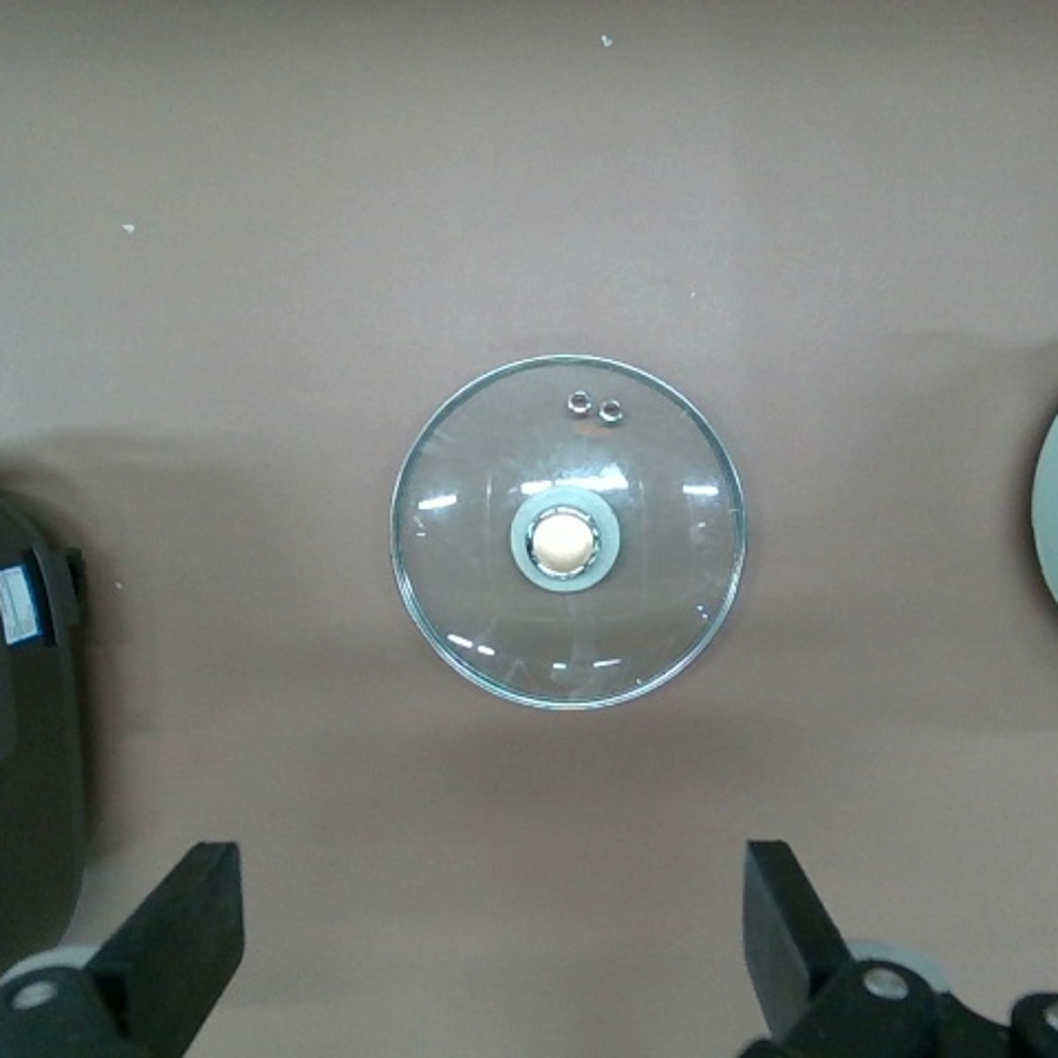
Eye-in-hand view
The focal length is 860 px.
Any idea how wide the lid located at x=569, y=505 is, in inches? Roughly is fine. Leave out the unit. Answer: 9
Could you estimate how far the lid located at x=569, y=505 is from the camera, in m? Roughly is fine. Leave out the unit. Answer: 0.53
